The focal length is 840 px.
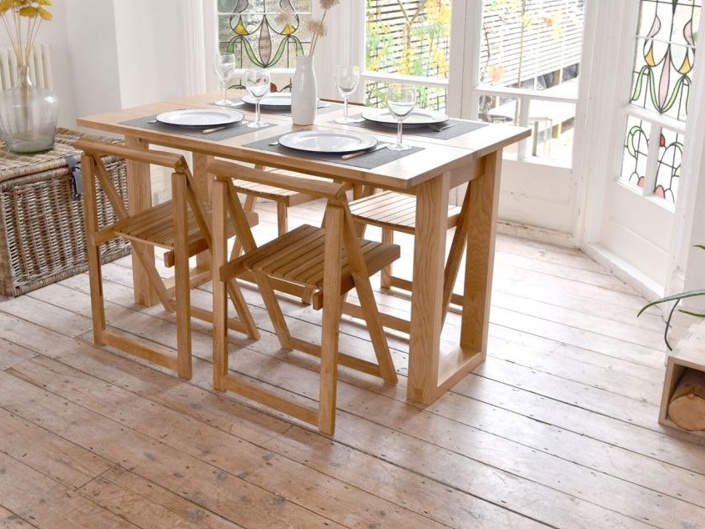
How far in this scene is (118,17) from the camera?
405 centimetres

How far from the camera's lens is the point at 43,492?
225cm

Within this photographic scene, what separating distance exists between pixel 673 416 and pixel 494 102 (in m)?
2.02

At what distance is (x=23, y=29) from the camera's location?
158 inches

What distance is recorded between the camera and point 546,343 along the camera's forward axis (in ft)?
10.3

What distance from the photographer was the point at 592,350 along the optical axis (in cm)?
310

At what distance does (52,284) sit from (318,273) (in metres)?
1.65

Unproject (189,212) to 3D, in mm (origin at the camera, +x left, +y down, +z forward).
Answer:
(583, -187, 2974)

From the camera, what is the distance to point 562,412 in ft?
8.88

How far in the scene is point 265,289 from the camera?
2891mm

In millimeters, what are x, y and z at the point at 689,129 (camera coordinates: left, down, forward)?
(-1207, -485, 3073)

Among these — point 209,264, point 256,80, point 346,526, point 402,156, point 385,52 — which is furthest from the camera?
point 385,52

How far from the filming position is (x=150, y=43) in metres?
4.28

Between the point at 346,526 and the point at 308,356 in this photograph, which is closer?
the point at 346,526

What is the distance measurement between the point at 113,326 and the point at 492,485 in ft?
5.22

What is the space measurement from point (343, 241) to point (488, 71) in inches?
79.0

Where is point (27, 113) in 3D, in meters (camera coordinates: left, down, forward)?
(1.39, -0.65, 3.52)

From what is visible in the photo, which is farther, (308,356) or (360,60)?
(360,60)

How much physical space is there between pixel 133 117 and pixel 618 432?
2004 mm

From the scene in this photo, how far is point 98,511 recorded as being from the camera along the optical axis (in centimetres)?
219

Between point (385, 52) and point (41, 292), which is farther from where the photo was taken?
point (385, 52)

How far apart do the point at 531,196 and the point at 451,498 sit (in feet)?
7.30

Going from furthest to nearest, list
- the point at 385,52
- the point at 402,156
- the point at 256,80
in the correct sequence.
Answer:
the point at 385,52
the point at 256,80
the point at 402,156
